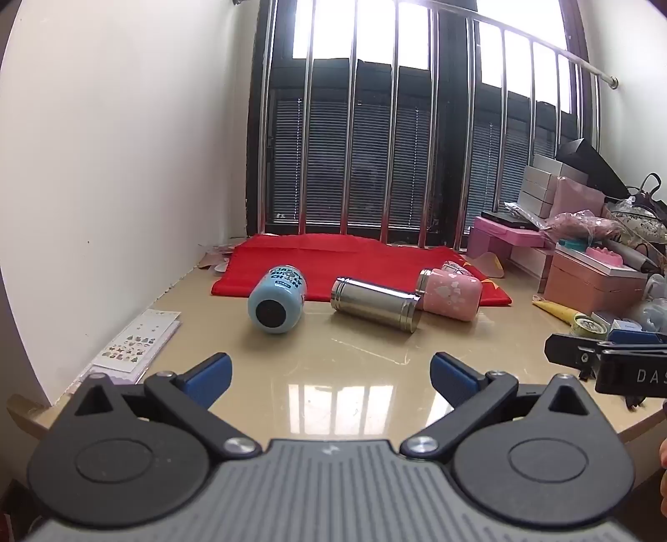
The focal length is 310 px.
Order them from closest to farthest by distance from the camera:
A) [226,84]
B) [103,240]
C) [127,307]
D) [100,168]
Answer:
[100,168] < [103,240] < [127,307] < [226,84]

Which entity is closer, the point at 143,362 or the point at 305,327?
the point at 143,362

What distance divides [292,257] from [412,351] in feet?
1.29

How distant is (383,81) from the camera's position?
88.2cm

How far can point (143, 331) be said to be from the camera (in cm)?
44.3

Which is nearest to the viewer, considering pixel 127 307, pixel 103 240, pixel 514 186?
pixel 103 240

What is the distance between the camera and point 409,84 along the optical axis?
35.31 inches

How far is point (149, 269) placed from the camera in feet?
1.76

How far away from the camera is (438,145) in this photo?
3.212 feet

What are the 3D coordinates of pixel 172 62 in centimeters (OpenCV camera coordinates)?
(-34.0, -46.0, 47.8)

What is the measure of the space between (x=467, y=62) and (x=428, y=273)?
0.81m

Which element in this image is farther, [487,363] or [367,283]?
[367,283]

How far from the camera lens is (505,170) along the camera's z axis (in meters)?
0.97

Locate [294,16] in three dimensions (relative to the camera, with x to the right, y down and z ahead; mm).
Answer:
(-138, -929, 808)

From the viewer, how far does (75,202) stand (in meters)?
0.30

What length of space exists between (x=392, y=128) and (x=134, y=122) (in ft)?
2.40

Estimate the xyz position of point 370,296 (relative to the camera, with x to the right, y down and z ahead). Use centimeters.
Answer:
(6.4, 3.0, 52.5)

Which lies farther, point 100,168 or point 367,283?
point 367,283

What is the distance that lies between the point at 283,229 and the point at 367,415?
0.83m

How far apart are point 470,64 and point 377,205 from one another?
2.017 ft

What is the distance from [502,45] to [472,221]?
2.290 ft

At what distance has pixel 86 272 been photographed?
0.35 metres

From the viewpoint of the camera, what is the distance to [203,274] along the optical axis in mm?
718
